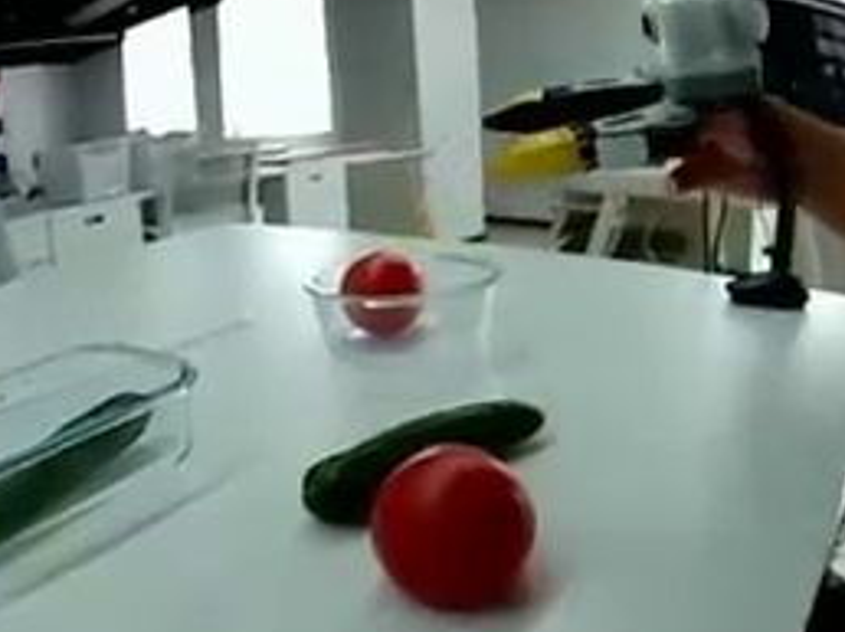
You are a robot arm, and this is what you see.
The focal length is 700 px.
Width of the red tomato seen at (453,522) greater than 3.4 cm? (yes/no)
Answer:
yes
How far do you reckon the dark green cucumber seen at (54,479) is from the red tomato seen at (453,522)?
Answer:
roughly 21.0 cm
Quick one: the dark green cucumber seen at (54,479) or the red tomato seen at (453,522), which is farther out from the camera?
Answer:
The dark green cucumber is further.
